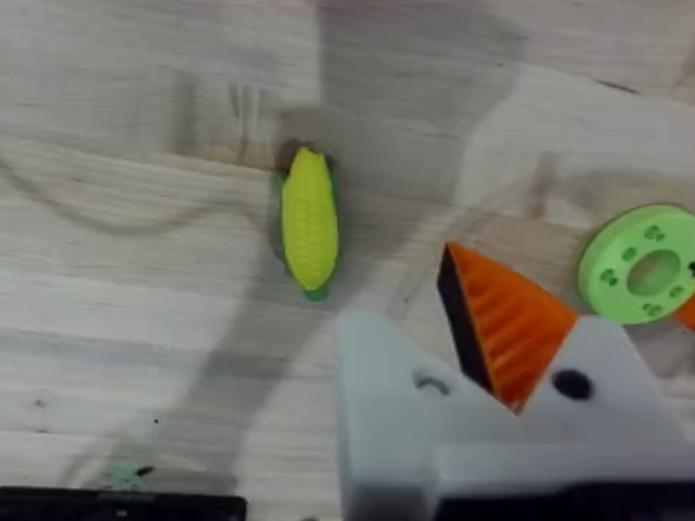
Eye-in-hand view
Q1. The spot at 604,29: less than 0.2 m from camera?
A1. No.

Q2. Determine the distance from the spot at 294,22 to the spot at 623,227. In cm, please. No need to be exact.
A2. 24 cm.

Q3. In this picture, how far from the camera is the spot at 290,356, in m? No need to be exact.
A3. 0.36 m.

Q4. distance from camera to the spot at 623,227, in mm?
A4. 346 mm.

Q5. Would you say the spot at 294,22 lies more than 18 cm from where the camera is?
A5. Yes.

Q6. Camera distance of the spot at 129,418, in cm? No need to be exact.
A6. 36 cm.

